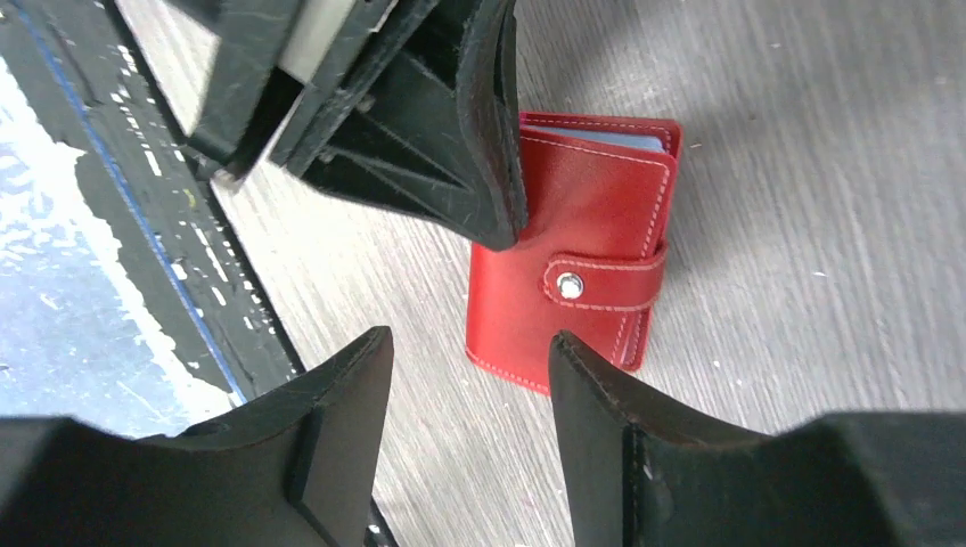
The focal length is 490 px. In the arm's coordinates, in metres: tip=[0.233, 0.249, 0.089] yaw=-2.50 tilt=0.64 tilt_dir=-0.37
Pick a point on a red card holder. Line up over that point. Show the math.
Red card holder: at (574, 279)
Where the gripper would land: (516, 286)
Error right in the picture ≈ 0.023 m
Error up in the picture ≈ 0.008 m
Picture right, in the arm's axes = (cos(yaw), sin(yaw)) = (cos(-2.50), sin(-2.50)) = (-0.801, -0.598)
Picture up, in the arm's axes = (-sin(yaw), cos(yaw)) = (0.598, -0.801)
Move = error right · picture right + error up · picture up = 0.023 · (-0.801, -0.598) + 0.008 · (0.598, -0.801) = (-0.014, -0.020) m
New position = tip + move = (0.233, 0.249) + (-0.014, -0.020) = (0.219, 0.229) m
Length of the move = √((-0.014)² + (-0.020)²) = 0.024 m
Lined up already (within 0.02 m)? 0.024 ≥ 0.02, so no
